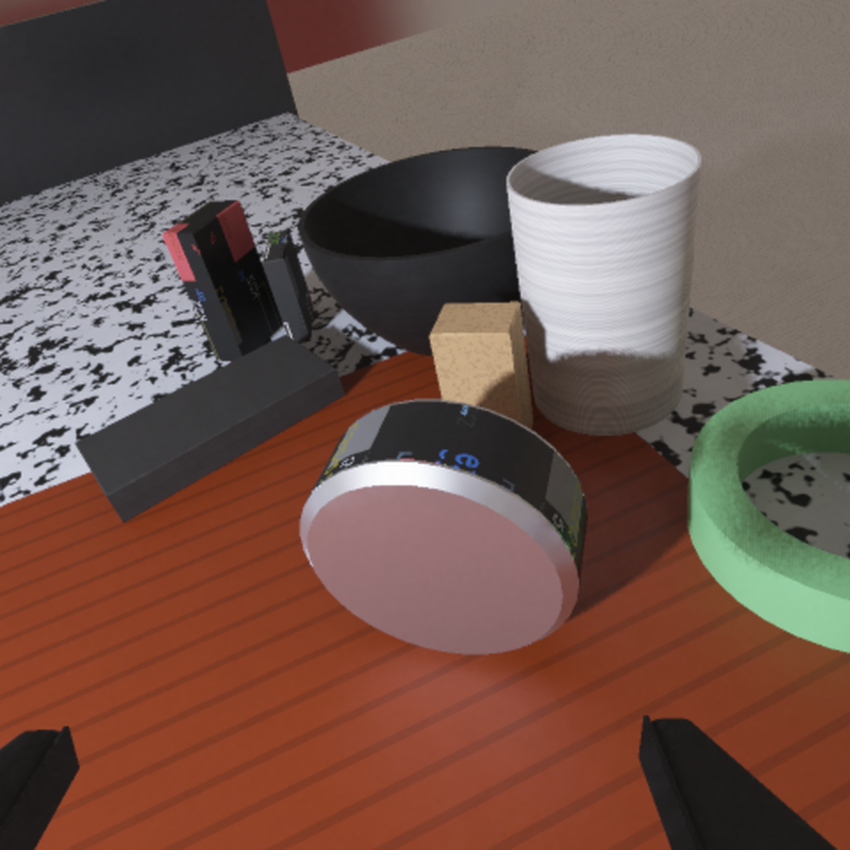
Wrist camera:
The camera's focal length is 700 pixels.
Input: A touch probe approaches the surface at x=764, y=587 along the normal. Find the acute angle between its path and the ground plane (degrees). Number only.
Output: 0
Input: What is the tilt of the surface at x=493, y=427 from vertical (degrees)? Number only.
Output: 62
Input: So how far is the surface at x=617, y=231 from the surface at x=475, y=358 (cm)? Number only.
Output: 7.0
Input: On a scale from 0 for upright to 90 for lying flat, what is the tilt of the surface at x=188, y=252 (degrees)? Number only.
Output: 1
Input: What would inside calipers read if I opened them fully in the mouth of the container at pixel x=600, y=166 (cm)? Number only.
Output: 6.9
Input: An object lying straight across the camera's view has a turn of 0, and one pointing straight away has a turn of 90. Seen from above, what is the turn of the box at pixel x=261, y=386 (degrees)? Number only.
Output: 38
